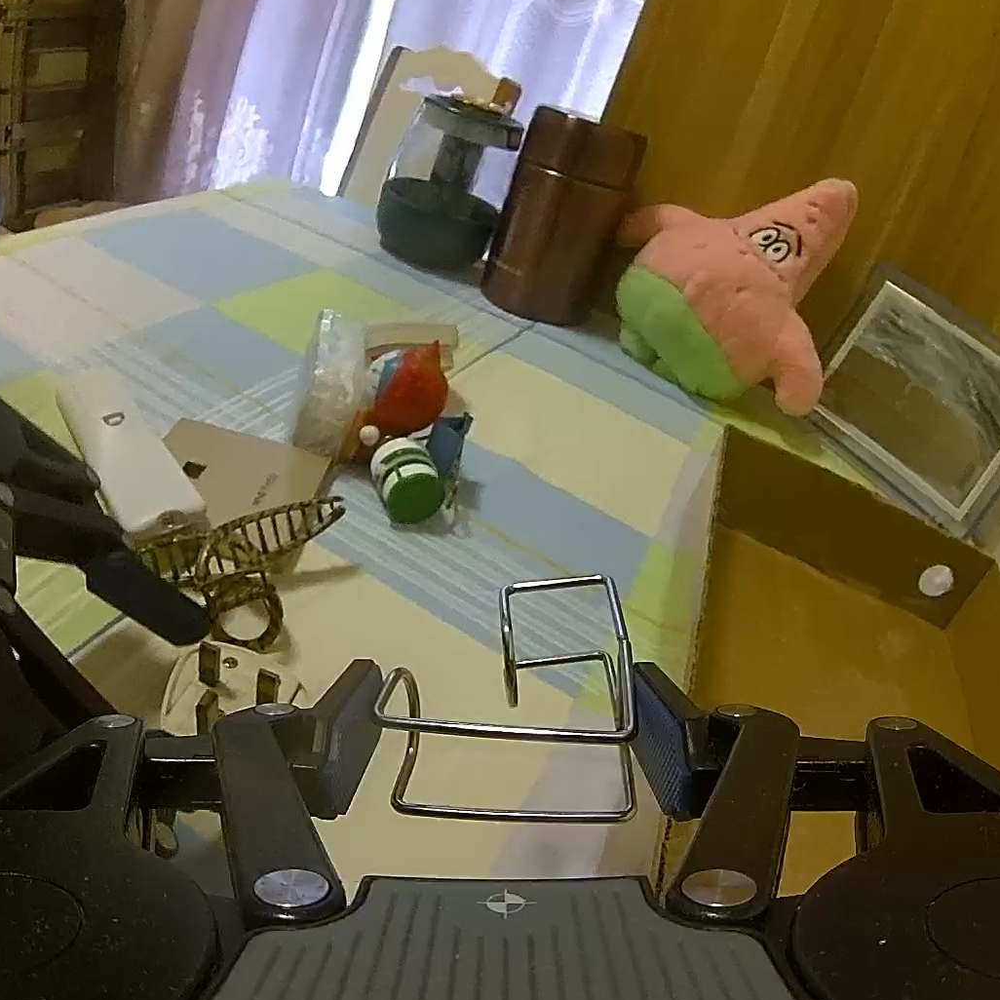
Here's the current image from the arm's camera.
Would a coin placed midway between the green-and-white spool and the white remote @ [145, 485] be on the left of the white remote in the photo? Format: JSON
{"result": "no"}
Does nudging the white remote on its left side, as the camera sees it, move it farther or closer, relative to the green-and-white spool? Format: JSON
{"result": "closer"}
